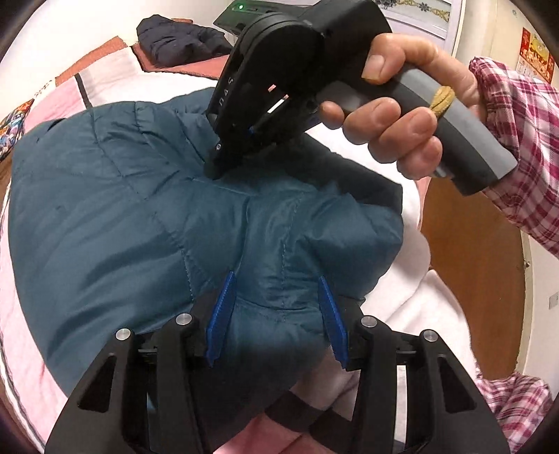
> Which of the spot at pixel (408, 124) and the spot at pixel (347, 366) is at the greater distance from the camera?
The spot at pixel (408, 124).
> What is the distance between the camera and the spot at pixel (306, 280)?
11.8 cm.
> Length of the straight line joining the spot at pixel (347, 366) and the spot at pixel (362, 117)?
12.1 cm.
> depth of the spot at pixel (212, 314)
8.0 cm.
